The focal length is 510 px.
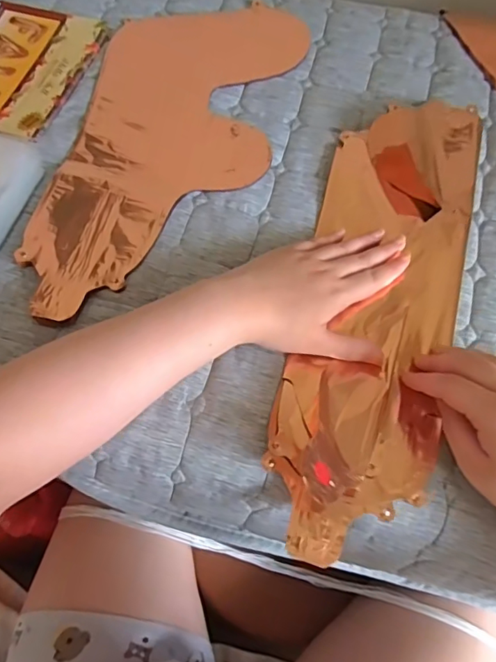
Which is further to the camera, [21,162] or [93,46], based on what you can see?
[93,46]

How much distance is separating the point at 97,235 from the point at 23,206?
3.52 inches

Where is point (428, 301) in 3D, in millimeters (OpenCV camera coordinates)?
(153, -25, 444)

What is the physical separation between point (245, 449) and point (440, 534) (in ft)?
0.501

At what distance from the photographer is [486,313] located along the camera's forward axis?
1.466 ft

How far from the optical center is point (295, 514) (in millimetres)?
364

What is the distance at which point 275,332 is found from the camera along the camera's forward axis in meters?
0.396

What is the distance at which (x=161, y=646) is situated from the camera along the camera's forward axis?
19.95 inches

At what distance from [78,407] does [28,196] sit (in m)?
0.248

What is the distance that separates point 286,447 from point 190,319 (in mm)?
119

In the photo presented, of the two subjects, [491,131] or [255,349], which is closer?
[255,349]

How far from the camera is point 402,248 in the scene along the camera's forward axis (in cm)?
46.2

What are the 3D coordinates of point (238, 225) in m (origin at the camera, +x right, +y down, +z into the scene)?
(-0.009, -0.099, 0.477)

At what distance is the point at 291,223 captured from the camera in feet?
1.580

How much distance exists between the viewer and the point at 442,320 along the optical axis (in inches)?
17.32

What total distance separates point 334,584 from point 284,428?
30.2 centimetres

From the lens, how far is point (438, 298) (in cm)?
44.5

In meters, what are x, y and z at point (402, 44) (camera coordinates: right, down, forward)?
(0.174, -0.326, 0.589)

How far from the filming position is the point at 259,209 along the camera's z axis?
48.7 cm

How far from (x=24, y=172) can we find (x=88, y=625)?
1.467 feet

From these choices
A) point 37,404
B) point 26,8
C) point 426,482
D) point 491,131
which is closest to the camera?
point 37,404

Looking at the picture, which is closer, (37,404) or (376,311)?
(37,404)

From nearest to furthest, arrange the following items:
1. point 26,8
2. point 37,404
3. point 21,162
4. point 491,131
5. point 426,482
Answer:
point 37,404 < point 426,482 < point 21,162 < point 491,131 < point 26,8
